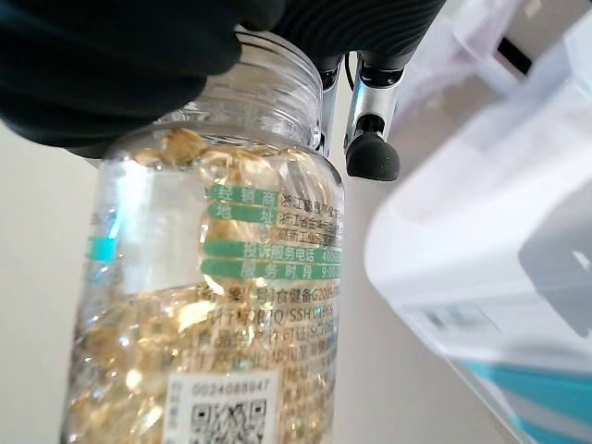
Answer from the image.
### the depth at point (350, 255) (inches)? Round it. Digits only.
23

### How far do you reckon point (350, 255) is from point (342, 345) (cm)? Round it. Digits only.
17

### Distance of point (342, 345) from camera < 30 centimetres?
Nope.

